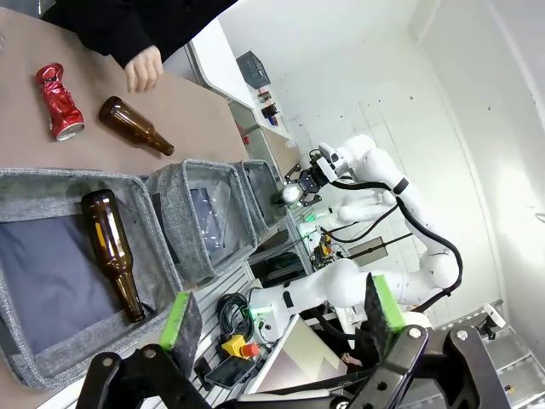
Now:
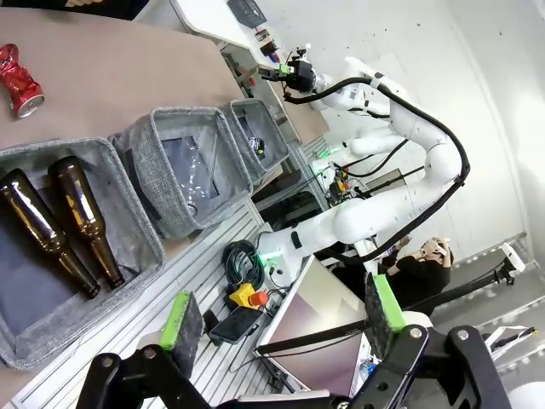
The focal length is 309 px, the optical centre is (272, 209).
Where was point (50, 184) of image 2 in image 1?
[81, 212]
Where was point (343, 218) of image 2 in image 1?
[335, 280]
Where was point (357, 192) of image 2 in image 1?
[339, 256]
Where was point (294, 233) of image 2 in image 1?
[286, 292]
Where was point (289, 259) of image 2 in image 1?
[280, 316]
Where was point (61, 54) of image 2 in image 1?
[98, 86]
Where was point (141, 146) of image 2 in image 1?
[170, 192]
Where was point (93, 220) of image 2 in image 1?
[122, 254]
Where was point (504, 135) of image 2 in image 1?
[485, 207]
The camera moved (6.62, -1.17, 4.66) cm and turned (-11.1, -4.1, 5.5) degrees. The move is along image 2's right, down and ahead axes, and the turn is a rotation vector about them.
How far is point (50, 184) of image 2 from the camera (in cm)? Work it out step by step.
Match in image 1: (81, 212)
Lens distortion: too large to triangulate
Depth by eye ≈ 36.5 cm
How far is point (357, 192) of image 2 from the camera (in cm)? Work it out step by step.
Match in image 1: (339, 256)
Lens distortion: small
Without the rotation = (339, 256) rotated by (11.1, 4.1, -5.5) degrees = (363, 188)
Parallax in x = 363 − 357 = 6 px, too small to triangulate
Depth by eye ≈ 268.9 cm
